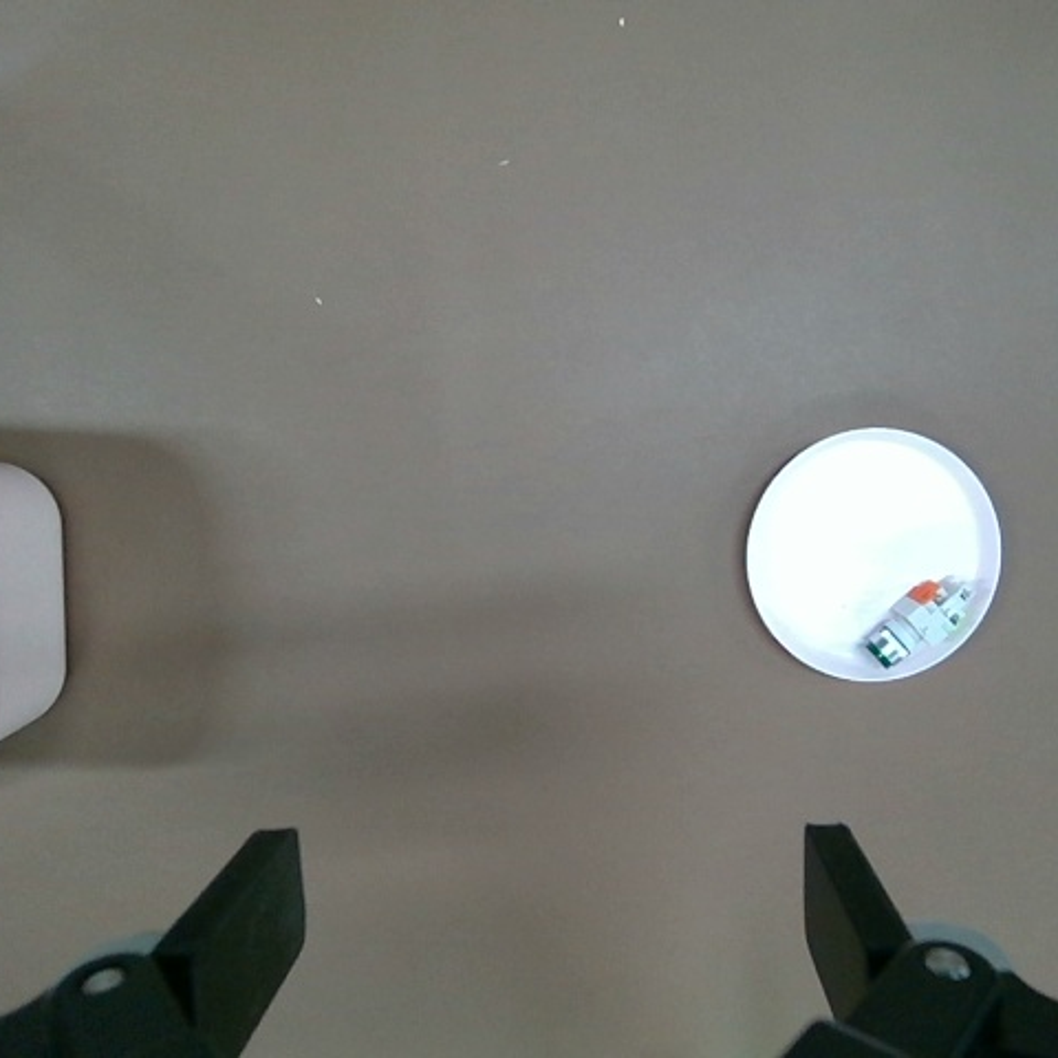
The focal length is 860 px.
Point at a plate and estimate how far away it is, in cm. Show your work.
Position in the image: (876, 512)
Edges: (748, 554), (999, 554)
Apparent span = 999 - 748 = 251 px
True span ≈ 18.2 cm
Distance = focal length * true span / apparent span = 860 * 18.2 / 251 = 62.4 cm
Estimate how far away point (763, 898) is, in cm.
65.6
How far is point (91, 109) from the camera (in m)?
0.606
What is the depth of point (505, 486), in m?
0.629
